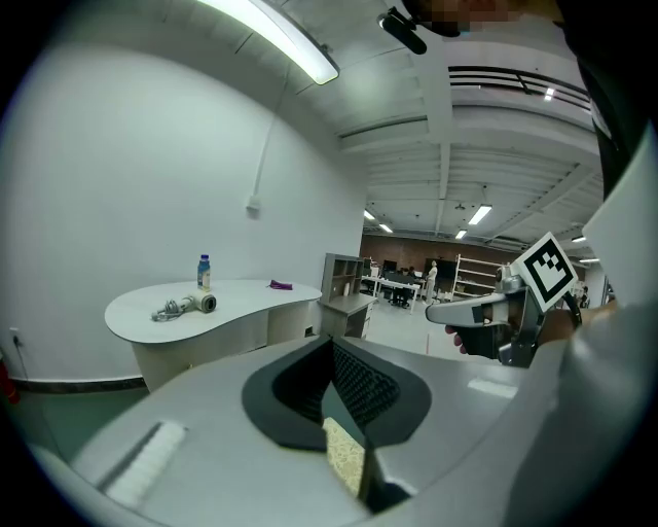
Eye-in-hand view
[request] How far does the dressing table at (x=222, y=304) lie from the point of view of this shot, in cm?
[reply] 61.1 centimetres
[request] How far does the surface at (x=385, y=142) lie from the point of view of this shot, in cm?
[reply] 146.5 centimetres
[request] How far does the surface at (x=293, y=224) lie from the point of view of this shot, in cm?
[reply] 141.6 centimetres
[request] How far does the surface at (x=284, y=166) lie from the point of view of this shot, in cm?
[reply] 121.0 centimetres
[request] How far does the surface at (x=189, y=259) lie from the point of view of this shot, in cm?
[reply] 75.6 centimetres
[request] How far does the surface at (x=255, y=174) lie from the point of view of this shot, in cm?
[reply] 102.1 centimetres
